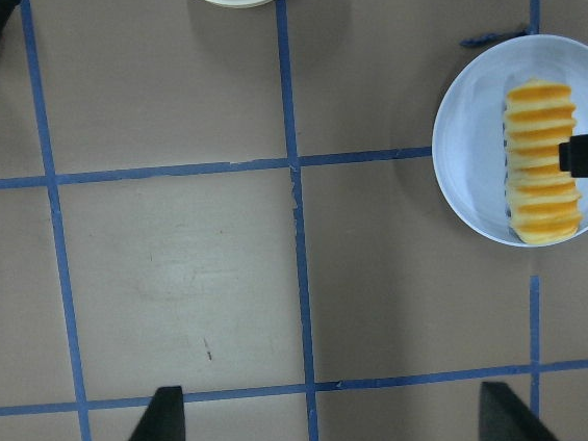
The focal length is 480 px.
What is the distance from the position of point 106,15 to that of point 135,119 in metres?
0.099

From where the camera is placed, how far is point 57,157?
47.1cm

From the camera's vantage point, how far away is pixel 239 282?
494 mm

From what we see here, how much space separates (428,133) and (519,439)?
15.61 inches

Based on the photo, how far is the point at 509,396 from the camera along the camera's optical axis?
5.23 inches

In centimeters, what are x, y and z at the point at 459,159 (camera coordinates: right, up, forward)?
(16.5, 6.1, 48.2)

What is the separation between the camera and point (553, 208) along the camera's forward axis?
0.451m

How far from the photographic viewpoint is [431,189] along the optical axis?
1.605 feet

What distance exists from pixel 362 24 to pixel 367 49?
0.078 feet

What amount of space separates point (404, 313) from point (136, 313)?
0.907 ft

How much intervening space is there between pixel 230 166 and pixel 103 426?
30.8cm

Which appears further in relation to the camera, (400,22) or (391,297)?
(391,297)

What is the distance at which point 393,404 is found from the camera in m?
0.517

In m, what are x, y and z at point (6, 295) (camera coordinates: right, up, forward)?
(-0.292, -0.077, 0.488)

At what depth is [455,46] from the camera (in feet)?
1.546

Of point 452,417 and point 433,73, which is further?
point 452,417

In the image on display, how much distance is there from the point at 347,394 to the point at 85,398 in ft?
0.904

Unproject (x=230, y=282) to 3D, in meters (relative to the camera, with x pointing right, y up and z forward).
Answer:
(-0.065, -0.063, 0.493)

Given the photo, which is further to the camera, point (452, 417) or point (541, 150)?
point (452, 417)

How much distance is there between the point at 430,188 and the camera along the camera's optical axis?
48.9 centimetres

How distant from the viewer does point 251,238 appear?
1.602ft
